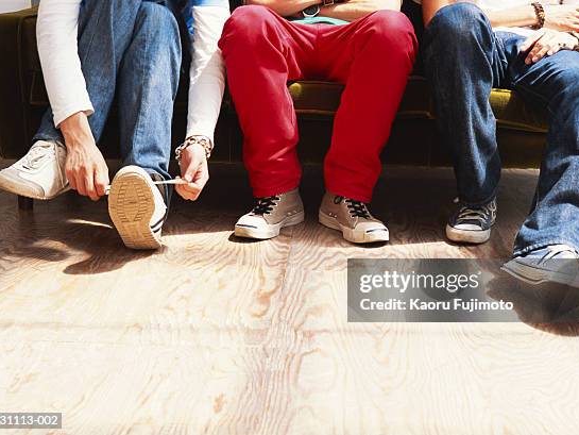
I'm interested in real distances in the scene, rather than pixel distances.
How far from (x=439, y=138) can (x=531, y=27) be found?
1.24 feet

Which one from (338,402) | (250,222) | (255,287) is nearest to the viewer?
(338,402)

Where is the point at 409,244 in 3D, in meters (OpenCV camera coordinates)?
(0.29, 0.07, 2.01)

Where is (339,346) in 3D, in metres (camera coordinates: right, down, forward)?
(0.09, 0.22, 1.40)

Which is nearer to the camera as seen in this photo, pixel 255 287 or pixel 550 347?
pixel 550 347

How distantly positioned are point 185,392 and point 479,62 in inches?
43.8

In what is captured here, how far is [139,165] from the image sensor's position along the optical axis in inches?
73.8

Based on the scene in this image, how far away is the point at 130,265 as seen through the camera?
1799 millimetres

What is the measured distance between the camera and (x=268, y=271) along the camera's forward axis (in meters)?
1.78

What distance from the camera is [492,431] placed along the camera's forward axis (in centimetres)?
113

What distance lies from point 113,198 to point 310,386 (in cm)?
70

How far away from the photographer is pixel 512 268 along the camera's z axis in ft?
5.42

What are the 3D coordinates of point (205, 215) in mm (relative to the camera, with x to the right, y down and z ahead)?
(-231, -6, 2260)

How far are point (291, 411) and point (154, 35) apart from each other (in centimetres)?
109

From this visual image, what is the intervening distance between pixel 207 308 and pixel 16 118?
3.25 feet

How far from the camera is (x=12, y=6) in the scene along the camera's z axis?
9.44ft

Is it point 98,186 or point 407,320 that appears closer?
point 407,320

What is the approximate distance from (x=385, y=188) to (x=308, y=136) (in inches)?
20.6

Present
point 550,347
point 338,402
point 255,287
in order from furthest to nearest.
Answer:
point 255,287, point 550,347, point 338,402

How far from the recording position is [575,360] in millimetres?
1370

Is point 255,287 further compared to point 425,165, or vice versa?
point 425,165

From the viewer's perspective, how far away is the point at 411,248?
6.49 feet

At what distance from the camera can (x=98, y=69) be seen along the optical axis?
6.27 ft
